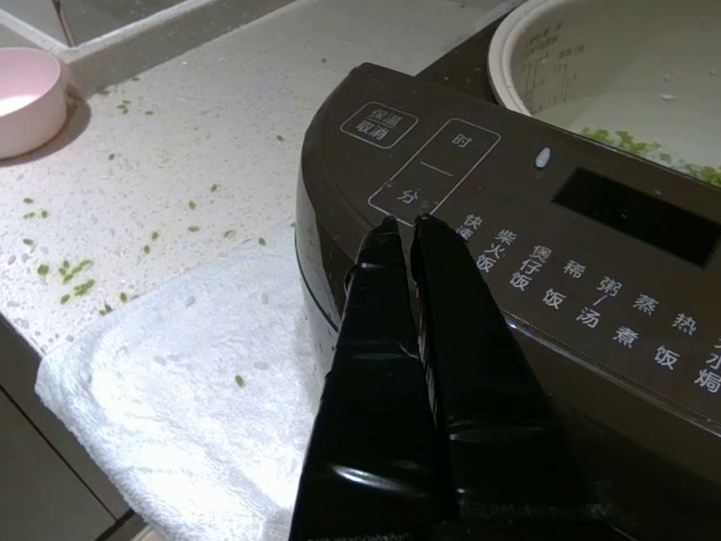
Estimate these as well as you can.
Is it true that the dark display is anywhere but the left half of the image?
Yes.
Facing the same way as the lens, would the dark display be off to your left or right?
Right.
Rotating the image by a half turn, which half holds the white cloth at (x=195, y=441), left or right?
Right.
